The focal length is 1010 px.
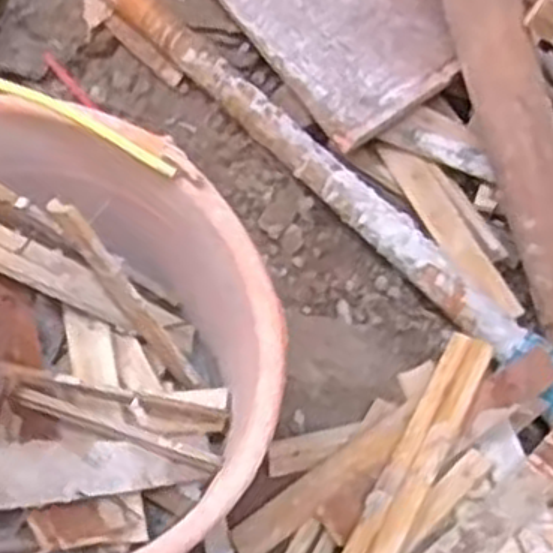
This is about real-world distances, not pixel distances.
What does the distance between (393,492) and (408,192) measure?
0.30 meters

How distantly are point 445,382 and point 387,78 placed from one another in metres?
0.29

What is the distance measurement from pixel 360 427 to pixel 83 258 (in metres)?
0.25

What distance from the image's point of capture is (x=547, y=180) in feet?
2.69

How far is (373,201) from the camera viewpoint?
0.86m

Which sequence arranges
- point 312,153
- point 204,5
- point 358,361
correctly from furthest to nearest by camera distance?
point 204,5, point 312,153, point 358,361

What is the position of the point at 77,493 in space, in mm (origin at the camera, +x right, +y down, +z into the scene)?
(-125, 136, 620)

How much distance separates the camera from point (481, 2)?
839 mm

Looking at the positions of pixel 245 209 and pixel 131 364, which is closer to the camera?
pixel 131 364

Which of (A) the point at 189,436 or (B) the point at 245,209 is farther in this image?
(B) the point at 245,209

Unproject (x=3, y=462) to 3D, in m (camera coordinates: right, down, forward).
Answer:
(-0.163, 0.111, 0.591)

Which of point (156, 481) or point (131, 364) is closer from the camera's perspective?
point (156, 481)

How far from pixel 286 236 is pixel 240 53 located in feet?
0.64

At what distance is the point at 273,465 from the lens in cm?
76.4

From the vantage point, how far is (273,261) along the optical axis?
88.8cm

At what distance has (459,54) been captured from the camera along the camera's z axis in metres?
0.86

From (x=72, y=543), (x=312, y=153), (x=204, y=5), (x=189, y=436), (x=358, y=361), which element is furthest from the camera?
(x=204, y=5)

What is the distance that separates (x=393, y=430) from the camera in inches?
29.11

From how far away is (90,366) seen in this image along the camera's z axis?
2.325ft

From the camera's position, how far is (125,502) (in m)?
0.65

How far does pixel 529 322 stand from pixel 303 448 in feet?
0.75

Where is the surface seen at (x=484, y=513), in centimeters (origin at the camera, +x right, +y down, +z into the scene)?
(14.7, 16.7, 70.1)

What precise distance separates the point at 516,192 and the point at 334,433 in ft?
0.81
